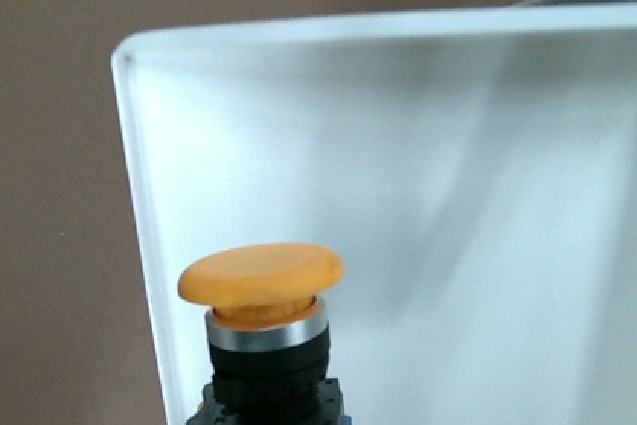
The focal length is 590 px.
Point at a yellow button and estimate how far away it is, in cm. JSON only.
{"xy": [256, 287], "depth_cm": 12.7}
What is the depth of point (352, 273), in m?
0.243
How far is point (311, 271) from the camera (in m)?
0.131
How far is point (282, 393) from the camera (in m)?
0.134
